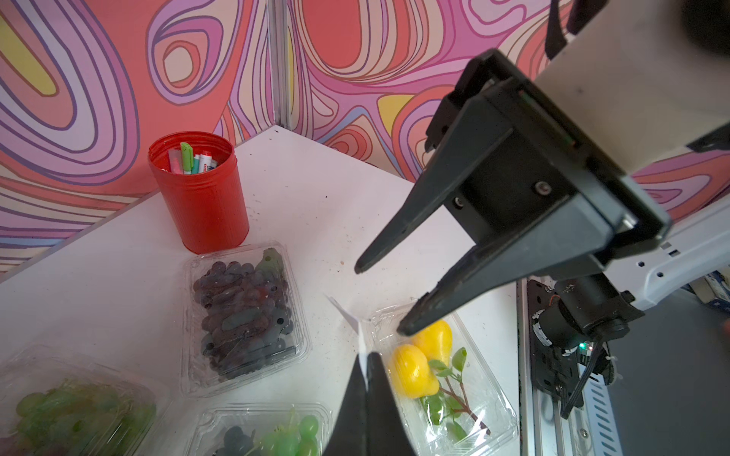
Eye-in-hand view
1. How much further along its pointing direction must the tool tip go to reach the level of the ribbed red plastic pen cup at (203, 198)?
0.276m
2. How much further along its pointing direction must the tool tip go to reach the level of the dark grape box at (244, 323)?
0.156m
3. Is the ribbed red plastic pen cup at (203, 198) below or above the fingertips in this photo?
above
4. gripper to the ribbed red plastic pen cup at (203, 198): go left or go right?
left
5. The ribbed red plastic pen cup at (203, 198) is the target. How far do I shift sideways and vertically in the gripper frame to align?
0.230m left / 0.046m down
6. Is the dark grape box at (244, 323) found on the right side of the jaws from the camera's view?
no
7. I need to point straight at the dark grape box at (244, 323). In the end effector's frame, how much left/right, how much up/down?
0.143m left / 0.146m down
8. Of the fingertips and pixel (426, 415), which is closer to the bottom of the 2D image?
pixel (426, 415)
